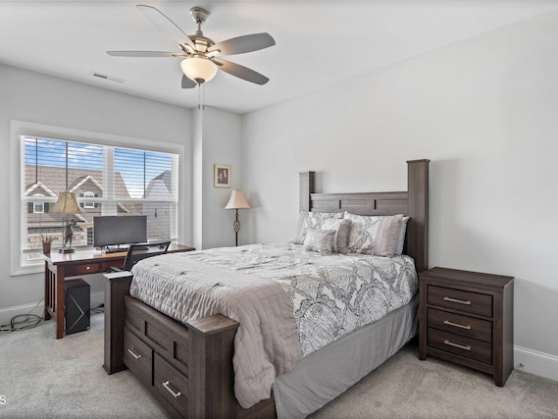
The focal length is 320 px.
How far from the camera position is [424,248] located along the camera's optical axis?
2.98 metres

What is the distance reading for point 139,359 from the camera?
7.38 feet

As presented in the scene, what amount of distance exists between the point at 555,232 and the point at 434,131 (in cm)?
126

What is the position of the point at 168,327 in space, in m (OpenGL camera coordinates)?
(-0.66, -0.70, -1.94)

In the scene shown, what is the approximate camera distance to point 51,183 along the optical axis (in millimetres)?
3813

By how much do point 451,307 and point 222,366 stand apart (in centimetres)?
190

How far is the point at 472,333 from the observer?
2398 mm

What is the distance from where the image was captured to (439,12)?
2429 mm

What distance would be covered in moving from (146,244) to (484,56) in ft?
11.7

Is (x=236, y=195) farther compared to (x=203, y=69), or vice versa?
(x=236, y=195)

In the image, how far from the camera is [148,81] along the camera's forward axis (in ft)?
12.7

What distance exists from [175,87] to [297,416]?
376 cm

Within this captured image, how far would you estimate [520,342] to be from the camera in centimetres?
252

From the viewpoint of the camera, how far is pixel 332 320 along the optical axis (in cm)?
205

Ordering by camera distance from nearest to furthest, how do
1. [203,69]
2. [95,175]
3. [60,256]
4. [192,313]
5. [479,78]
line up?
[192,313] < [203,69] < [479,78] < [60,256] < [95,175]

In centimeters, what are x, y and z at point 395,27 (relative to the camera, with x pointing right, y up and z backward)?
(96, 149, -263)

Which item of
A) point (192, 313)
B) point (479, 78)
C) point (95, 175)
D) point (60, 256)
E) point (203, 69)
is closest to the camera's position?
point (192, 313)

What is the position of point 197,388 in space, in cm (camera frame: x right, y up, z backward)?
(-38, -82, -151)

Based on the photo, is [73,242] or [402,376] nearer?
[402,376]

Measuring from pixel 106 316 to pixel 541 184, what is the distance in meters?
3.47

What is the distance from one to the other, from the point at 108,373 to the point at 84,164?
2.64 metres

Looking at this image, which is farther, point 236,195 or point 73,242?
point 236,195

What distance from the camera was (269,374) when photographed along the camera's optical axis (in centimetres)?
162
